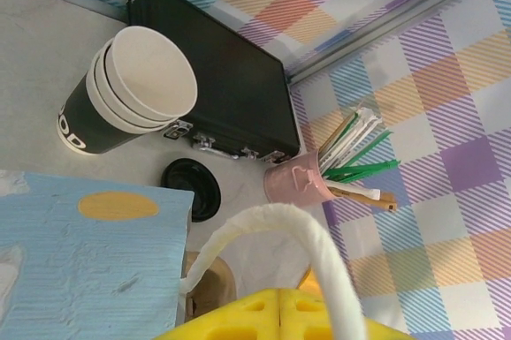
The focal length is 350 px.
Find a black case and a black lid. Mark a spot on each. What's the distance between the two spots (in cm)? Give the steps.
Black case: at (256, 129), depth: about 53.9 cm
Black lid: at (183, 175), depth: about 47.2 cm
Difference in the image plane: about 11.9 cm
Depth difference = 53.9 - 47.2 = 6.7 cm
Total distance = sqrt(difference in the image plane^2 + depth difference^2) = sqrt(11.9^2 + 6.7^2) = 13.7 cm
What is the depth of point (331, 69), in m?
0.834
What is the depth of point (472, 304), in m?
0.670
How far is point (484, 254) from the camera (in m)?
0.659
